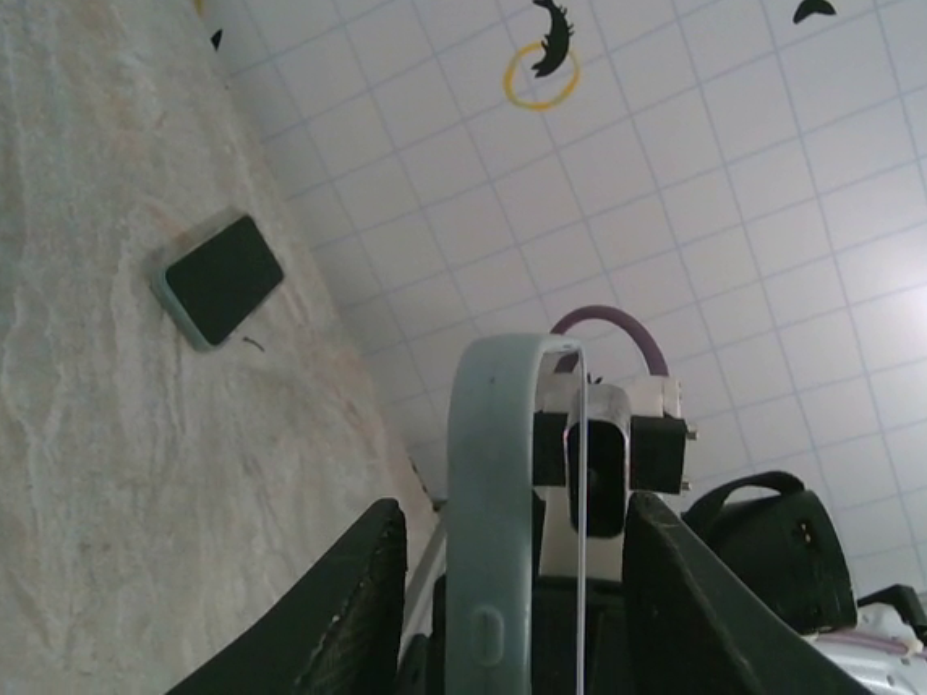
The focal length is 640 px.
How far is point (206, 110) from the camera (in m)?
0.595
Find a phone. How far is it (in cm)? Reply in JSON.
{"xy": [226, 277], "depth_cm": 52.6}
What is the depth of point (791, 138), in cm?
64.5
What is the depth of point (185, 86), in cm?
57.8
